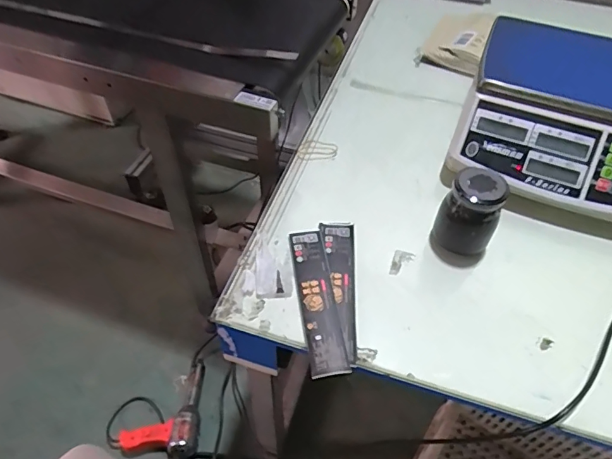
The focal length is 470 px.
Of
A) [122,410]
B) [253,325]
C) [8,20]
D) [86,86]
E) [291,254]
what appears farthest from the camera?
[122,410]

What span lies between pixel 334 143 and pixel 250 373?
24.01 inches

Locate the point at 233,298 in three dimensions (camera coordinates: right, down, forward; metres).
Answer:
(-0.080, 0.076, 0.520)

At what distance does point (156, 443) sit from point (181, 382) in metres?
0.145

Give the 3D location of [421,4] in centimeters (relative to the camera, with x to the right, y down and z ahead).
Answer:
(24.2, -47.2, 98.8)

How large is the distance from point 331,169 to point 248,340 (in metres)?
0.267

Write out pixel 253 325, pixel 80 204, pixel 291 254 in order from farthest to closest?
pixel 80 204
pixel 291 254
pixel 253 325

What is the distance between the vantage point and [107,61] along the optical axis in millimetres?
719

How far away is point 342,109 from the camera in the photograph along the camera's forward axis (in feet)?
2.499

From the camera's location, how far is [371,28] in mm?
952

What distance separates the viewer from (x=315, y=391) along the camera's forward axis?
1.031m

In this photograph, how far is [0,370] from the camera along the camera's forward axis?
1128mm

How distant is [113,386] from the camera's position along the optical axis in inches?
44.39

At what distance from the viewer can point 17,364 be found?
1.140 meters

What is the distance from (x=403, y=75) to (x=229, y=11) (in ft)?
1.824

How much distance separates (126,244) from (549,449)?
4.004 feet

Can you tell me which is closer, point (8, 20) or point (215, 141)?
point (8, 20)

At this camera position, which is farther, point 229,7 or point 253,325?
point 229,7

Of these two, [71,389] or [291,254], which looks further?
[71,389]

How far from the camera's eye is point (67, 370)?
1.145 meters

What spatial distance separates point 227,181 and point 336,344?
127.1 cm

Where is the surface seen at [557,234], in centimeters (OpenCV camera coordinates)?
(31.8, 0.7, 59.4)

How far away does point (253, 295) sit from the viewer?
20.73 inches
